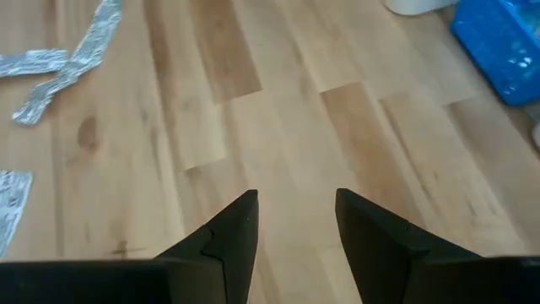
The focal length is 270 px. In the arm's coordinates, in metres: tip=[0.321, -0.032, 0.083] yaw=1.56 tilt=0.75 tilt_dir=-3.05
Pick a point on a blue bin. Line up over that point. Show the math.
Blue bin: pixel (492, 30)
Where the gripper would land: (303, 227)
Error right in the picture ~ 0.145 m
Error up in the picture ~ 0.135 m
Picture right, in the arm's axes = (cos(yaw), sin(yaw)) = (cos(1.56), sin(1.56)) = (0.011, 1.000)
Picture up, in the arm's axes = (-sin(yaw), cos(yaw)) = (-1.000, 0.011)
Move = error right * picture right + error up * picture up = 0.145 * (0.011, 1.000) + 0.135 * (-1.000, 0.011) = (-0.133, 0.146) m
New position = tip + move = (0.321, -0.032) + (-0.133, 0.146) = (0.188, 0.114) m
Distance to move = sqrt((-0.133)**2 + 0.146**2) = 0.197 m
Lined up to begin with (within 0.02 m)? 0.197 >= 0.02, so no
